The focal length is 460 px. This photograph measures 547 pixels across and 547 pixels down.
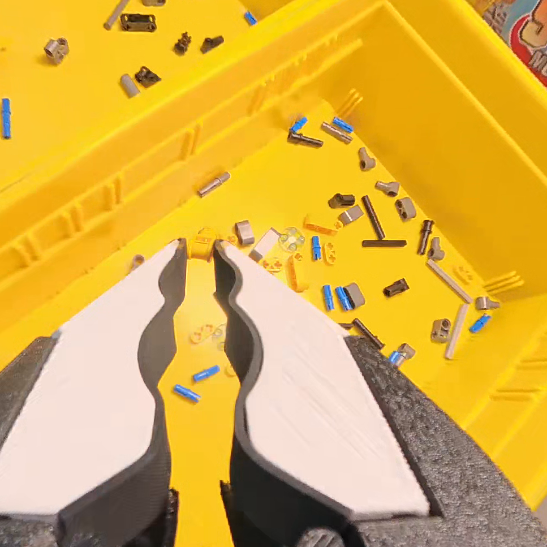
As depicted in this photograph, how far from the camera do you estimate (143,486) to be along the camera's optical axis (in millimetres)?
66

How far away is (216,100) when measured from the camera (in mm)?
211

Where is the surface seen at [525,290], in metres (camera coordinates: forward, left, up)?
(0.313, -0.154, -0.012)

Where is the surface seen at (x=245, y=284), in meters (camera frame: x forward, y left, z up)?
(0.113, 0.008, -0.003)

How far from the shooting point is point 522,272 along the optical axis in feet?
1.01

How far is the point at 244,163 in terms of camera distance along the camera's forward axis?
29.7cm

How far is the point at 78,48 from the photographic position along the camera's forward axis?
0.916ft

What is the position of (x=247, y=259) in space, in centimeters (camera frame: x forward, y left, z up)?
(12.5, 0.8, 0.3)

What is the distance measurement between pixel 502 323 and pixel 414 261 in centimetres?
6.4

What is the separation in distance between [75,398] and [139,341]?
0.060ft

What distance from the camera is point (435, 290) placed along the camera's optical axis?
317mm

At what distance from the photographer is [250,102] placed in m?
0.24

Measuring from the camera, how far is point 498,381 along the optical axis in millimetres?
256

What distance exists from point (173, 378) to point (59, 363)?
0.17 metres

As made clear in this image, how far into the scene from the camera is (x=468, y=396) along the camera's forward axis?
0.855 feet
